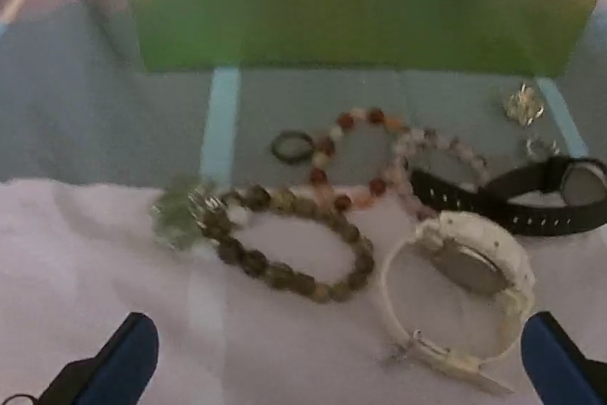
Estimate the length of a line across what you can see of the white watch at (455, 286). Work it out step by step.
True size ≈ 6.0 cm
Opposite edges: (434, 368), (475, 214)
Size in pixels = √((475 - 434)² + (368 - 214)²) = 159 px
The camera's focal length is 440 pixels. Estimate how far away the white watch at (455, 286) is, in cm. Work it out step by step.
Distance from the camera = focal length × true size / size in pixels = 440 × 6.0 / 159 = 16.6 cm
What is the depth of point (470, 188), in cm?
21.4
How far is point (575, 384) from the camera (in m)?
0.08
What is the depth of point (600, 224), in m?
0.20
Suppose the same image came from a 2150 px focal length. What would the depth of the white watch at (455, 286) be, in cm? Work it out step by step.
Distance from the camera = focal length × true size / size in pixels = 2150 × 6.0 / 159 = 81.1 cm
